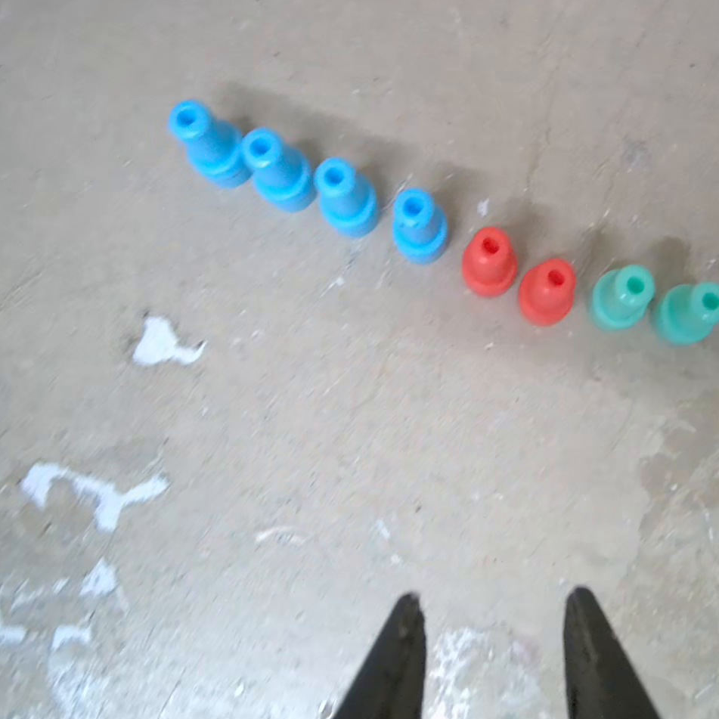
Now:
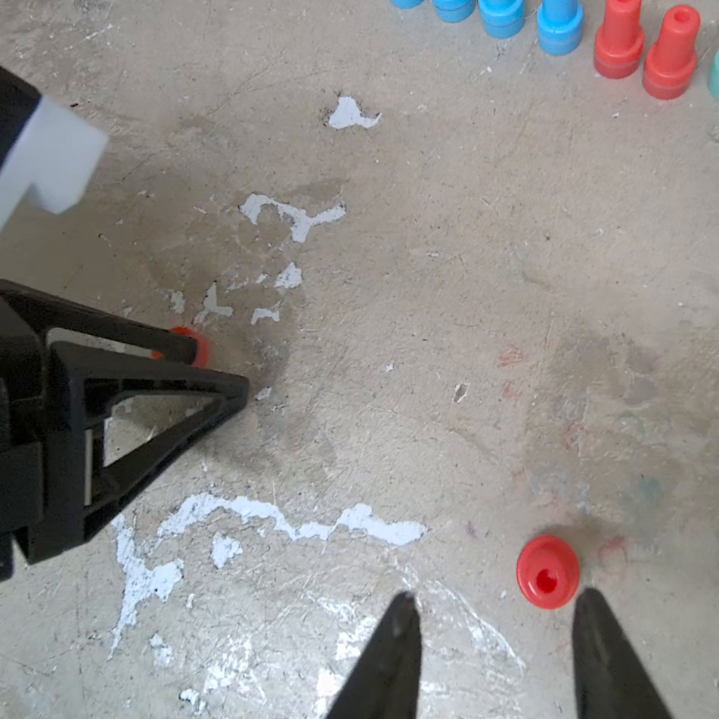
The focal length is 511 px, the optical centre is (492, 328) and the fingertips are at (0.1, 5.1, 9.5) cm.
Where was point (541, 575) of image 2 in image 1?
out of view
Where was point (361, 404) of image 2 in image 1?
out of view
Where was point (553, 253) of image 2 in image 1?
[424, 528]
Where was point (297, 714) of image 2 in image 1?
out of view
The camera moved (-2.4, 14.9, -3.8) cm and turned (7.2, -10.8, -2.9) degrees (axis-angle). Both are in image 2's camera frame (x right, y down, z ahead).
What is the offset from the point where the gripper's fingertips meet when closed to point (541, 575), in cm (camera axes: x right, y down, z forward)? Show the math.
Match in image 1: out of view, so can't triangulate
Depth by eye ≈ 19.2 cm
Right of the camera ≈ 1.8 cm
Down from the camera ≈ 8.6 cm
From the fingertips = (right, down, depth) - fingertips = (1.8, 8.6, 19.2) - (0.1, 5.1, 9.5) = (1.7, 3.5, 9.7) cm
Would closing now pinch that exact spot? no
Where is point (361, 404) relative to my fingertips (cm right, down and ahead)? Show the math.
Match in image 1: out of view, so can't triangulate
Depth by eye ≈ 24.9 cm
Right of the camera ≈ -6.4 cm
Down from the camera ≈ 3.4 cm
From the fingertips = (right, down, depth) - fingertips = (-6.4, 3.4, 24.9) - (0.1, 5.1, 9.5) = (-6.5, -1.7, 15.4) cm
Would closing now pinch that exact spot? no
